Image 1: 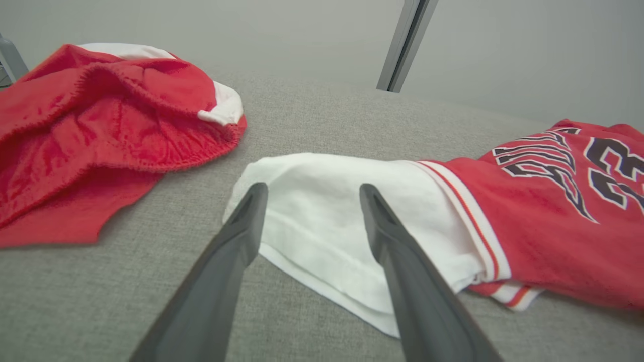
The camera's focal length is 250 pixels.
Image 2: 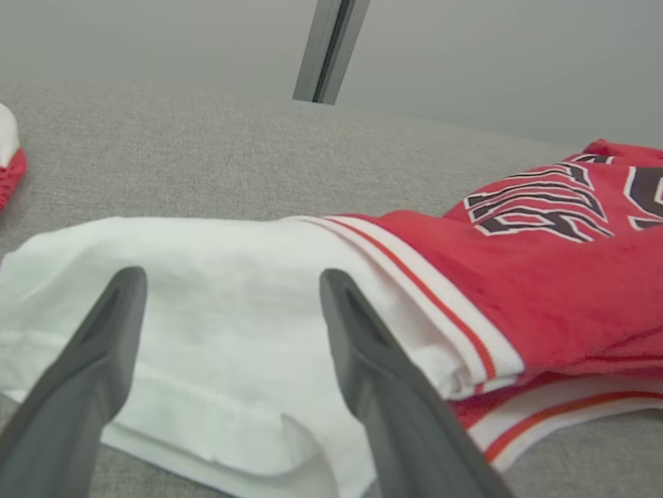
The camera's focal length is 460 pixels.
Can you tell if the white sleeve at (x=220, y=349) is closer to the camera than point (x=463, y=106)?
Yes
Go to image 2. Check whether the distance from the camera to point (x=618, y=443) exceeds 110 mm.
Yes
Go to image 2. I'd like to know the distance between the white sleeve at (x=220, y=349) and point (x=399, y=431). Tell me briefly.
About 74 mm apart.
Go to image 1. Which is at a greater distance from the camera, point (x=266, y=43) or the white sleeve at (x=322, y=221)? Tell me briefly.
The more distant is point (x=266, y=43).
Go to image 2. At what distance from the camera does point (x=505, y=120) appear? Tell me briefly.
742 mm or so.
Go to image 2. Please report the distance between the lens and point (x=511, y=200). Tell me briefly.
Roughly 231 mm from the viewpoint.
